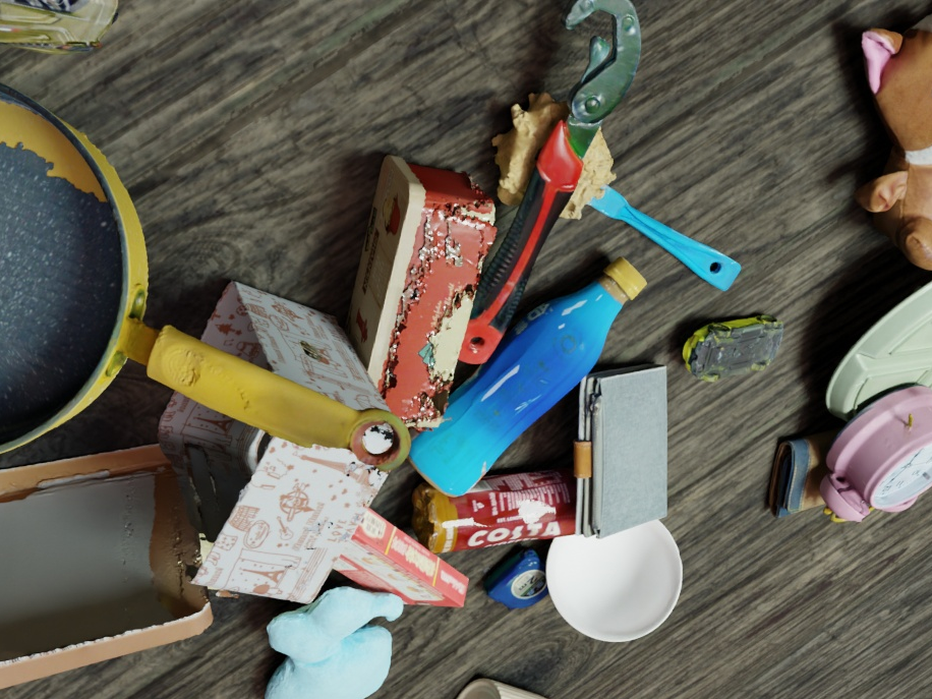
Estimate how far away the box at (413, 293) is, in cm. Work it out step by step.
Edge pixels: (467, 175), (404, 423)
Physical size: about 17.1 cm
Size in pixels = sqrt((467 - 404)^2 + (423 - 175)^2) = 256 px
Focal length: about 930 px
Depth = focal length * physical size / size in pixels = 930 * 17.1 / 256 = 62.1 cm
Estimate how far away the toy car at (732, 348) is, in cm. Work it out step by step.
Edge pixels: (682, 357), (783, 332)
Physical size: about 8.8 cm
Size in pixels = sqrt((783 - 682)^2 + (357 - 332)^2) = 104 px
Depth = focal length * physical size / size in pixels = 930 * 8.8 / 104 = 78.7 cm
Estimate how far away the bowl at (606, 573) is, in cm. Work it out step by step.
Edge pixels: (546, 578), (683, 578)
Physical size: about 12.3 cm
Size in pixels = 683 - 546 = 137 px
Depth = focal length * physical size / size in pixels = 930 * 12.3 / 137 = 83.5 cm
